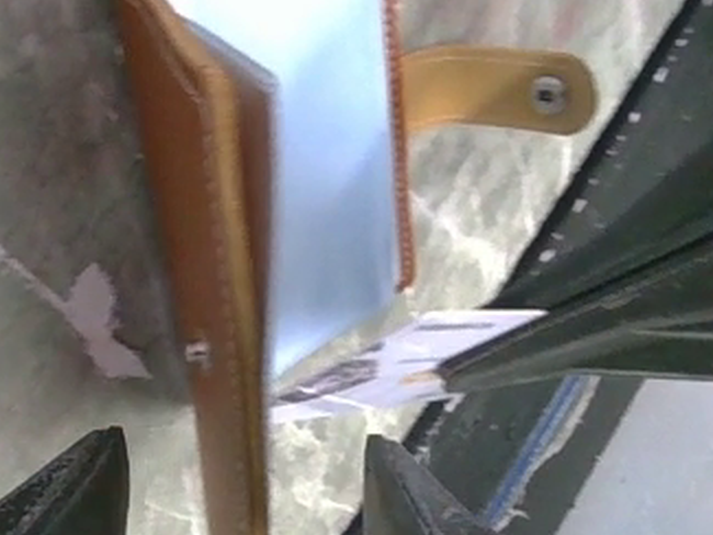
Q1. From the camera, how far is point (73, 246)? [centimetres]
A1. 19.1 centimetres

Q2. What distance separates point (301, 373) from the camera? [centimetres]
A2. 24.9 centimetres

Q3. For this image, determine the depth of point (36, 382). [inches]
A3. 7.5 inches

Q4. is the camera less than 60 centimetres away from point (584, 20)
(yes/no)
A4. yes

